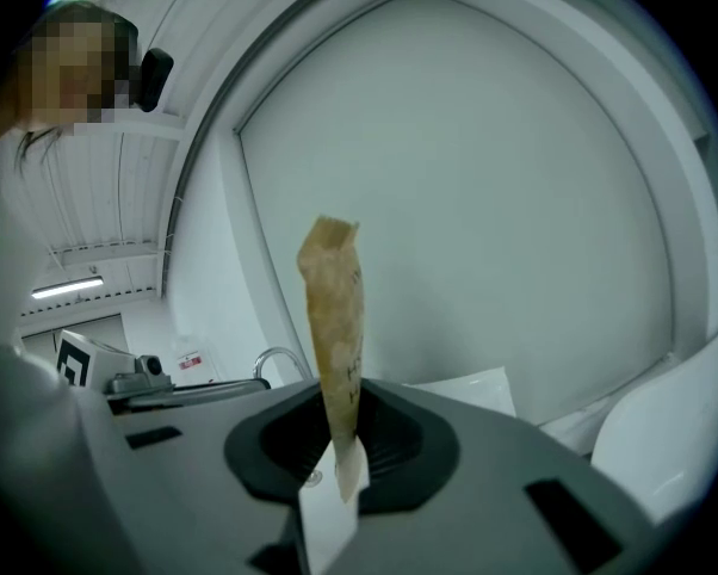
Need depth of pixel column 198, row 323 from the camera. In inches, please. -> 45.2 in
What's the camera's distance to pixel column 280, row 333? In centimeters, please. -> 75.4 cm
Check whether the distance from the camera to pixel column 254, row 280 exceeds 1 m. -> no
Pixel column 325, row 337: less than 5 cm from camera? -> no
